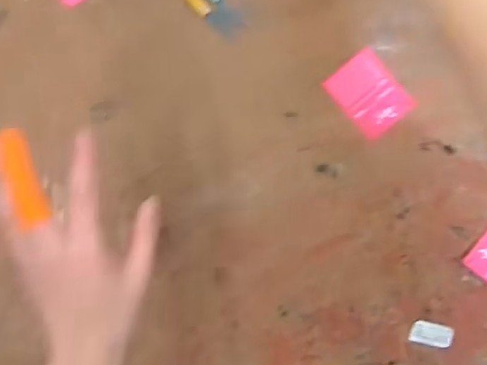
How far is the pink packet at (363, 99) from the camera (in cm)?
49.1
